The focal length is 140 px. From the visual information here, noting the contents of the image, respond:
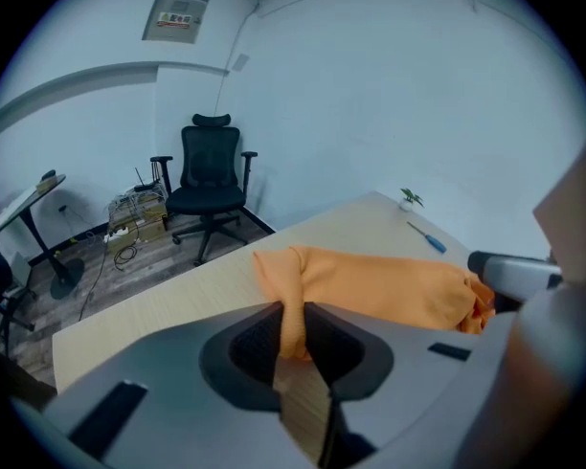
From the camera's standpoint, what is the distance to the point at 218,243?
1120mm

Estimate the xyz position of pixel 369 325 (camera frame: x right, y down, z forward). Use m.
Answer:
(0.040, 0.049, 0.064)

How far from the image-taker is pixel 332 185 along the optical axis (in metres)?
0.831

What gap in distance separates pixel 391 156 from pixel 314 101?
0.553m

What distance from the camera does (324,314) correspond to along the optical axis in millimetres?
84

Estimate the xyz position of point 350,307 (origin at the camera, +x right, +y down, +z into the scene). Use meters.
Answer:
(0.059, 0.075, 0.134)

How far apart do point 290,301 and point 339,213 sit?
10.03 inches

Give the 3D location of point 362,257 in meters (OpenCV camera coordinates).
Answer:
(0.096, 0.033, 0.188)

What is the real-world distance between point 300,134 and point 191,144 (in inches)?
34.90

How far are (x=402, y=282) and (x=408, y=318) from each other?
0.190 ft

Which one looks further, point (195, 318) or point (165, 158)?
point (165, 158)

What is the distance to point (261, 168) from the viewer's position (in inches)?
45.94

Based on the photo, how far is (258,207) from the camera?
54.34 inches

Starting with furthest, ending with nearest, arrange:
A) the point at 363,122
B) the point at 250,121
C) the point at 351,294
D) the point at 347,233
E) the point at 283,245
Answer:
the point at 250,121
the point at 363,122
the point at 347,233
the point at 283,245
the point at 351,294

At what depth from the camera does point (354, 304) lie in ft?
0.444

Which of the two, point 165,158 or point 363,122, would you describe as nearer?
point 363,122

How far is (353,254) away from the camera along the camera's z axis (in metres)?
0.210

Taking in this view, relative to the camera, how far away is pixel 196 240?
3.659 feet

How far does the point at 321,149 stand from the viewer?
2.592ft

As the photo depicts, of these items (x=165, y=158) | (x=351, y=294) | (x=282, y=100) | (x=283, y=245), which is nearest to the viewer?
(x=351, y=294)

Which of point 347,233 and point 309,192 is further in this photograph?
point 309,192

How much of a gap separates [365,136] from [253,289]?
83.8 centimetres

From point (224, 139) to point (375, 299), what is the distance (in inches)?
56.71
